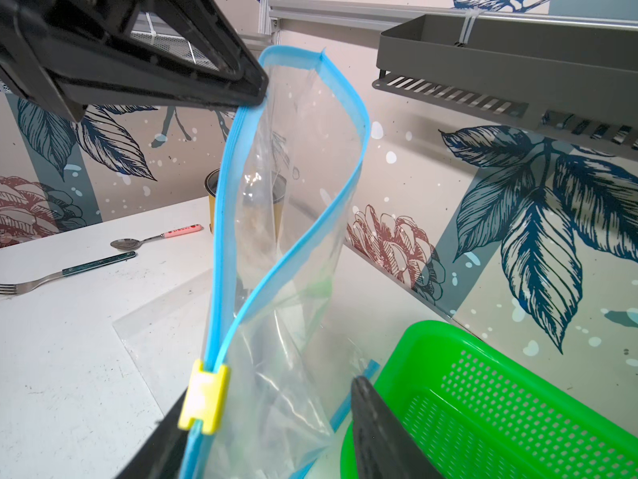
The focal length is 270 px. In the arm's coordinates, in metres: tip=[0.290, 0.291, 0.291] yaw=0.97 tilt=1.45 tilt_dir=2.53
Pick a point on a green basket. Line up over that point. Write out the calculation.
Green basket: at (490, 421)
Where the gripper would land: below the image
Error right in the image ≈ 0.309 m
Error up in the image ≈ 0.117 m
Image right, in the arm's axes = (cos(yaw), sin(yaw)) = (cos(0.97), sin(0.97)) = (0.565, 0.825)
Image up, in the arm's axes = (-sin(yaw), cos(yaw)) = (-0.825, 0.565)
Move = error right × image right + error up × image up = 0.309 × (0.565, 0.825) + 0.117 × (-0.825, 0.565) = (0.078, 0.321) m
Target = tip + move = (0.290, 0.291) + (0.078, 0.321) = (0.368, 0.612) m
Distance to move = √(0.078² + 0.321²) = 0.330 m
Lined up before moving (within 0.02 m)? 0.330 ≥ 0.02, so no
